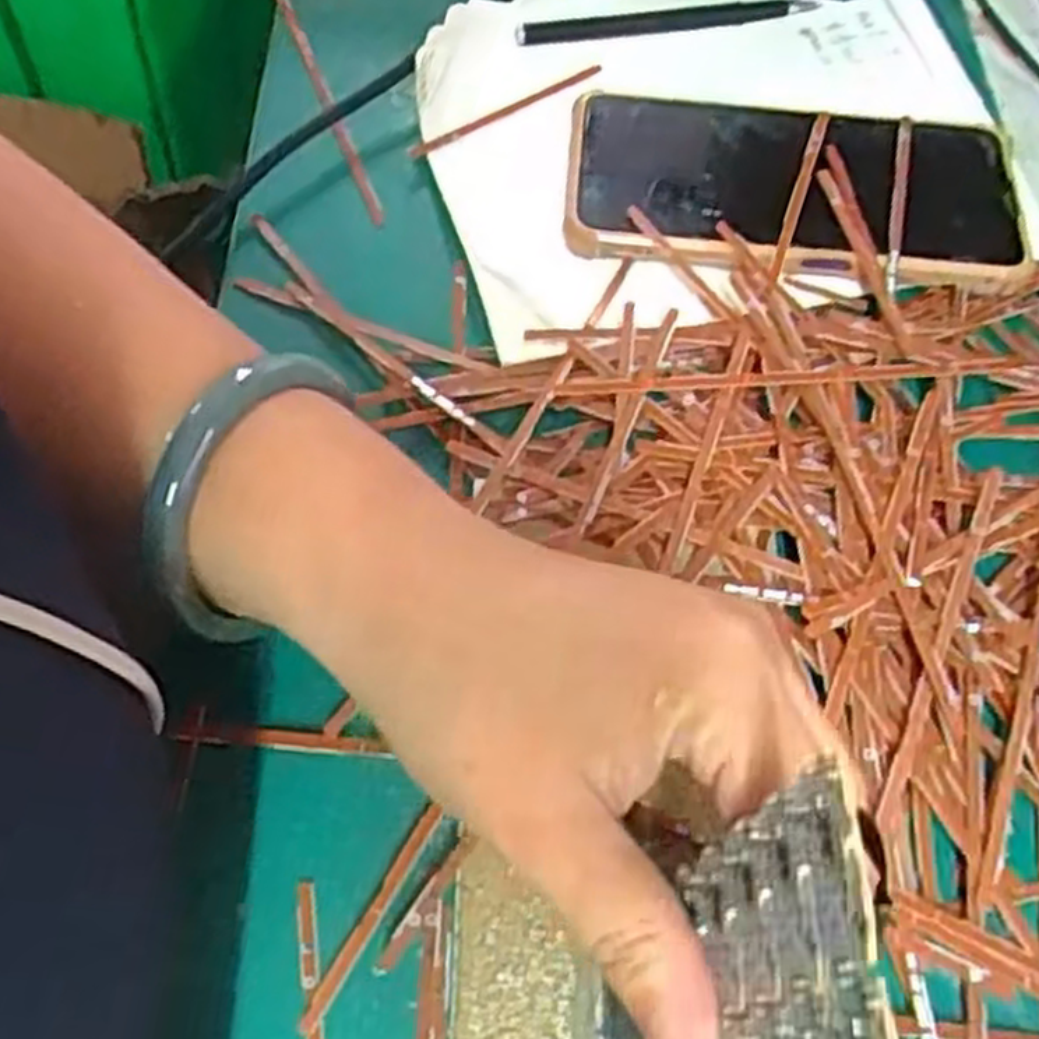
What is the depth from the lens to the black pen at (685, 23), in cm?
44.0
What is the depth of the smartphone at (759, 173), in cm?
39.0
